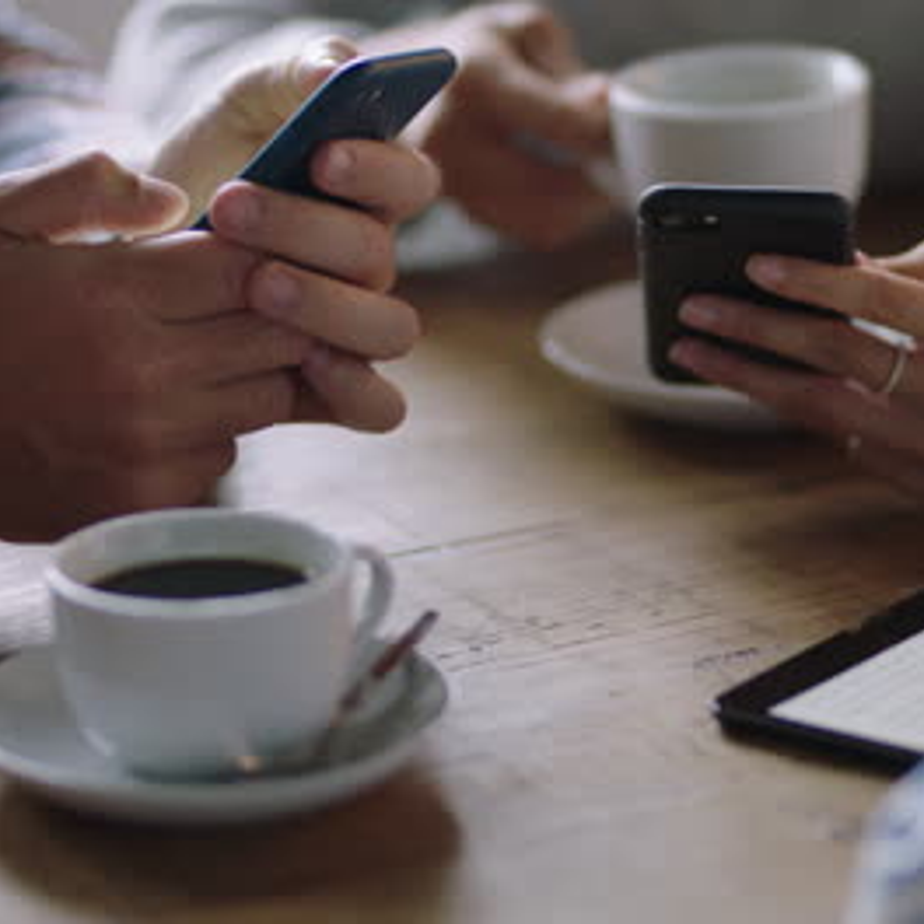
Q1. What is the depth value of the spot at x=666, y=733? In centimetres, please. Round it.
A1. 100

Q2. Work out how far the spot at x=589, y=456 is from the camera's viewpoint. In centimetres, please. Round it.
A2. 127

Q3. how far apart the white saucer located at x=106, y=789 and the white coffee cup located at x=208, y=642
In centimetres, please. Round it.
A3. 6

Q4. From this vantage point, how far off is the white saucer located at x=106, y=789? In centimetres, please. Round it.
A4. 92

